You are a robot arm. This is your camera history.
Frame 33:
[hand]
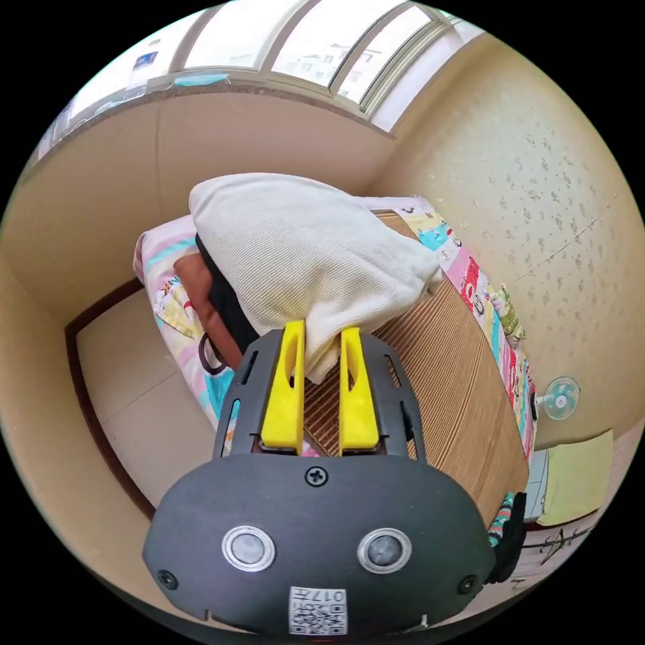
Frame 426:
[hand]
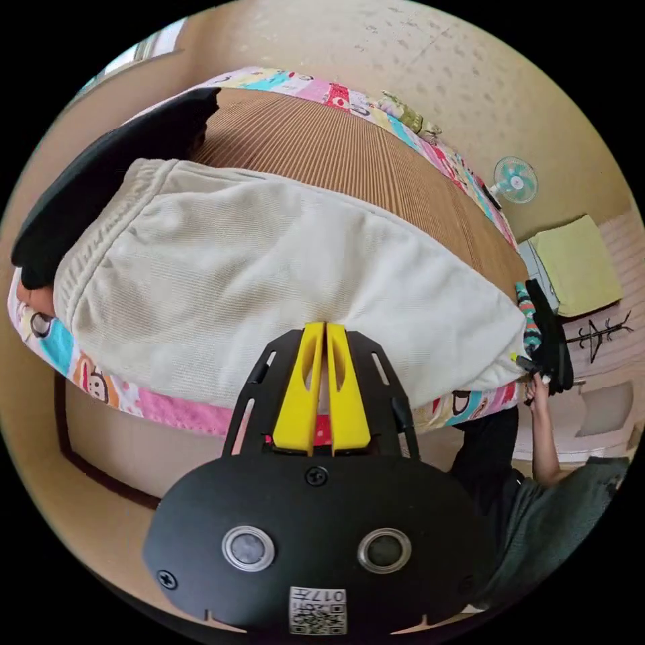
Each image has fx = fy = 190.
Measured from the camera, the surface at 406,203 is 39.7 centimetres away.
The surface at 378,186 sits 37.3 centimetres from the camera.
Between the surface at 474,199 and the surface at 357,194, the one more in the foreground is the surface at 357,194.
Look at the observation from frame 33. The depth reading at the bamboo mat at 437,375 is 53.3 centimetres.
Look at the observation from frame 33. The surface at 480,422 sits 56.1 centimetres from the camera.
